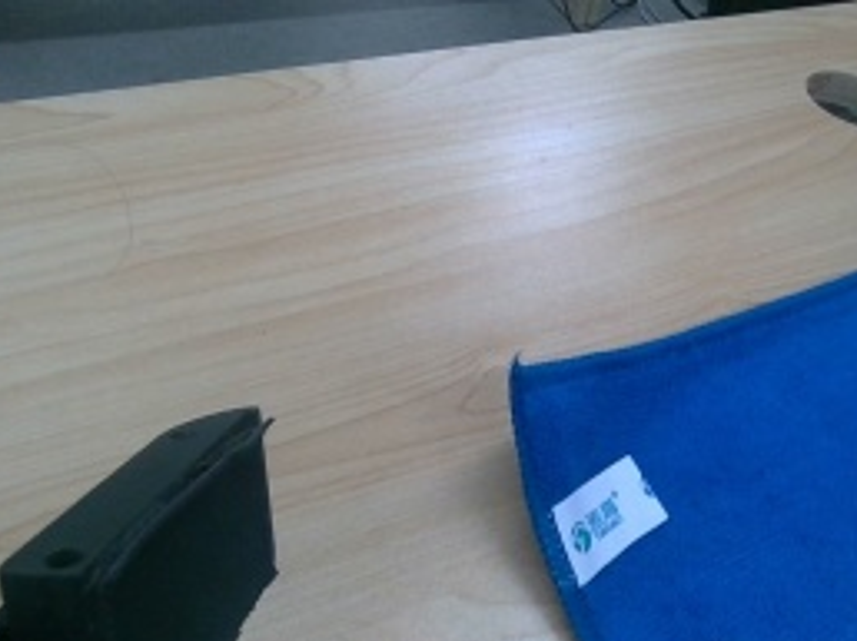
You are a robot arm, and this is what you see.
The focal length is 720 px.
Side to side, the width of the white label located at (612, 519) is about 2.0 cm.
